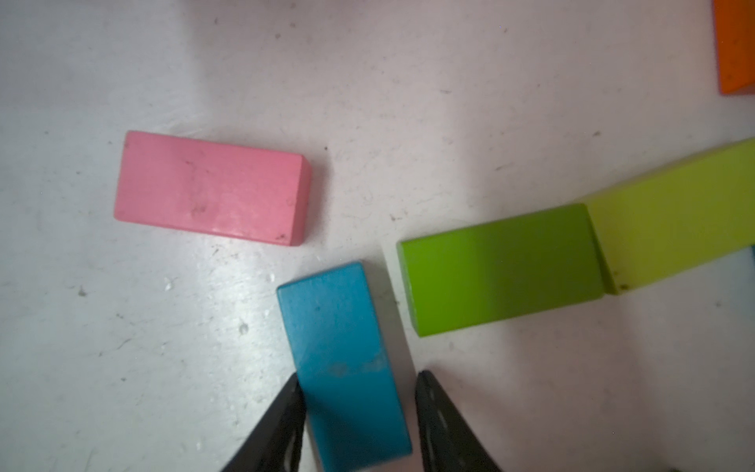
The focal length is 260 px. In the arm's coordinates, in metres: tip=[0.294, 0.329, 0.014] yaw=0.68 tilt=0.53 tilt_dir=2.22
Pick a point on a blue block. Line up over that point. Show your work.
Blue block: pixel (343, 347)
Going straight down, the gripper lands at: (366, 386)
Offset right in the image: about -0.008 m
Offset up in the image: about 0.017 m
Image right, in the arm's axes = (cos(yaw), sin(yaw)) = (cos(0.68), sin(0.68)) = (0.778, 0.629)
Image up, in the arm's axes = (-sin(yaw), cos(yaw)) = (-0.629, 0.778)
Move = offset right * image right + offset up * image up = -0.008 * (0.778, 0.629) + 0.017 * (-0.629, 0.778) = (-0.017, 0.008) m
New position = tip + move = (0.294, 0.329) + (-0.017, 0.008) = (0.277, 0.337) m
Length of the move = sqrt((-0.017)^2 + 0.008^2) = 0.019 m
Lined up before moving (within 0.02 m)? 0.019 < 0.02, so yes
